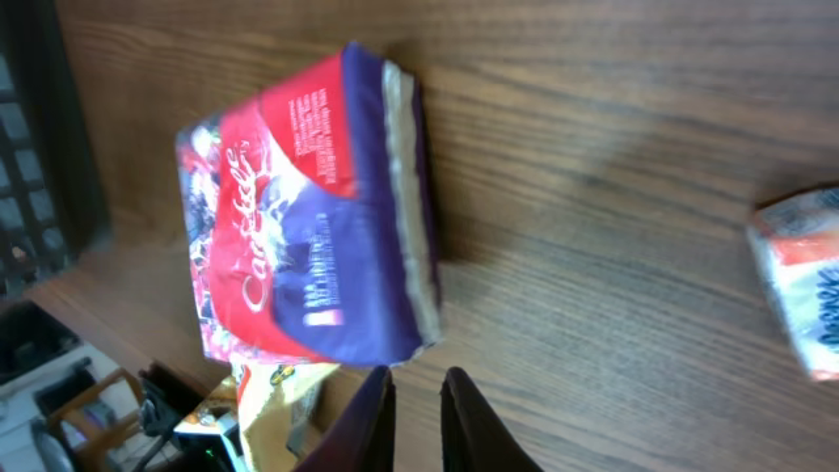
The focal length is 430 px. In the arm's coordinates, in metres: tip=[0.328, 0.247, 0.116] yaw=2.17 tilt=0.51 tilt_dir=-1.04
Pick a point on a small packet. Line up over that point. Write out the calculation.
Small packet: pixel (793, 228)
Where the gripper would land: (547, 222)
Gap right in the image ≈ 0.081 m
Gap up in the image ≈ 0.017 m
Image right, in the arm's axes = (cos(yaw), sin(yaw)) = (cos(2.17), sin(2.17)) = (-0.564, 0.826)
Image up, in the arm's axes = (-sin(yaw), cos(yaw)) = (-0.826, -0.564)
Move = gap right * image right + gap up * image up = 0.081 * (-0.564, 0.826) + 0.017 * (-0.826, -0.564) = (-0.060, 0.057) m
Goal = tip + move = (0.328, 0.247) + (-0.060, 0.057) = (0.268, 0.304) m
Distance to move = sqrt((-0.060)^2 + 0.057^2) = 0.083 m
Already lined up (within 0.02 m)? 0.083 >= 0.02, so no
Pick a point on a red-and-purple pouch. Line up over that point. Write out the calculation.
Red-and-purple pouch: pixel (302, 164)
Where the gripper would land: (547, 222)
Gap right in the image ≈ -0.085 m
Gap up in the image ≈ 0.029 m
Image right, in the arm's axes = (cos(yaw), sin(yaw)) = (cos(2.17), sin(2.17)) = (-0.564, 0.826)
Image up, in the arm's axes = (-sin(yaw), cos(yaw)) = (-0.826, -0.564)
Move = gap right * image right + gap up * image up = -0.085 * (-0.564, 0.826) + 0.029 * (-0.826, -0.564) = (0.024, -0.087) m
Goal = tip + move = (0.328, 0.247) + (0.024, -0.087) = (0.352, 0.160) m
Distance to move = sqrt(0.024^2 + (-0.087)^2) = 0.090 m
Already lined up (within 0.02 m)? 0.090 >= 0.02, so no
